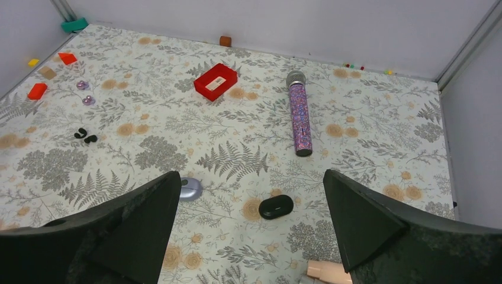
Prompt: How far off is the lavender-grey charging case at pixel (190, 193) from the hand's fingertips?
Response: Approximately 369 millimeters.

